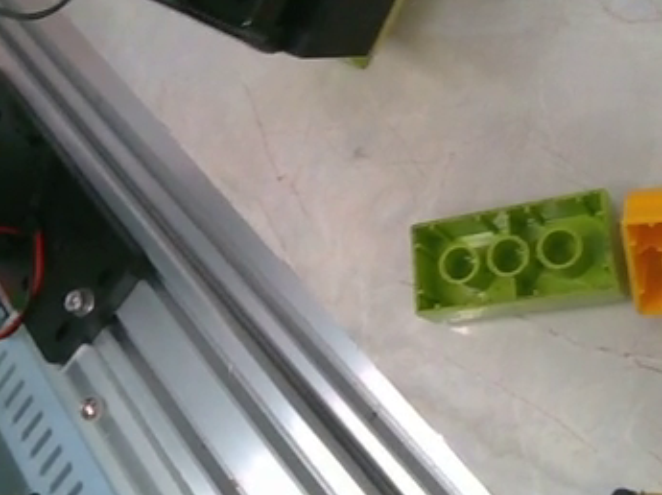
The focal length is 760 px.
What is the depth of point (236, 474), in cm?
29.6
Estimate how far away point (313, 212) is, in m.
0.31
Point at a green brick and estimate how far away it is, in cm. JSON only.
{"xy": [547, 254], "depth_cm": 23.3}
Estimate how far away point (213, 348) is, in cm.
32.0
